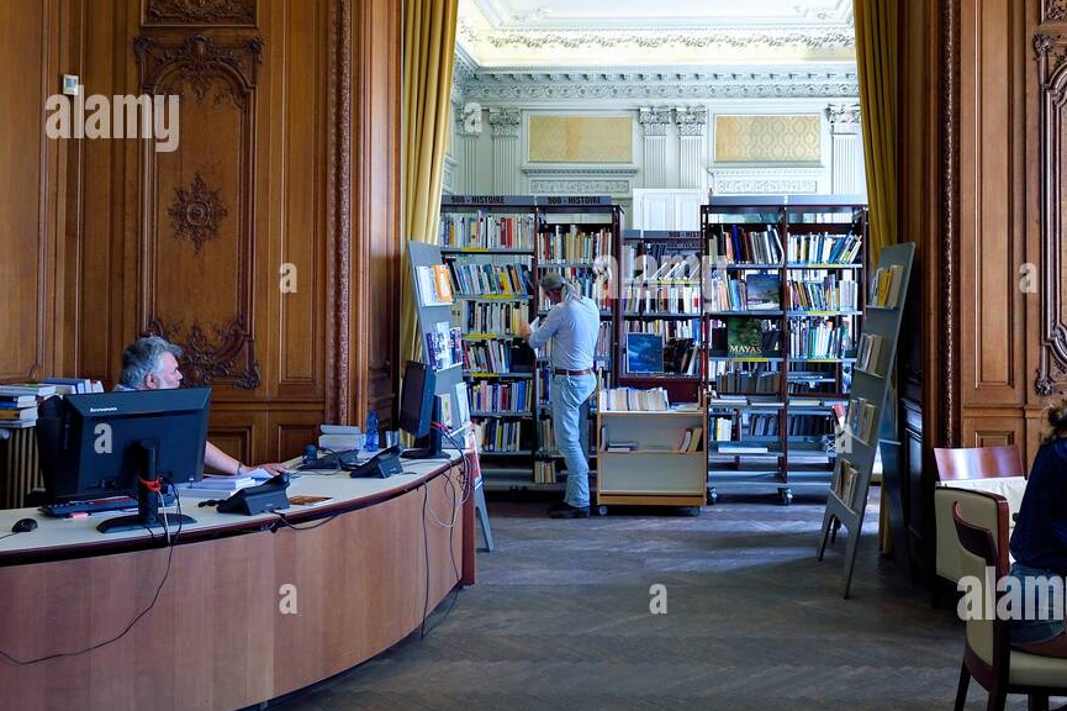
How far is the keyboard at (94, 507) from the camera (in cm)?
337.9
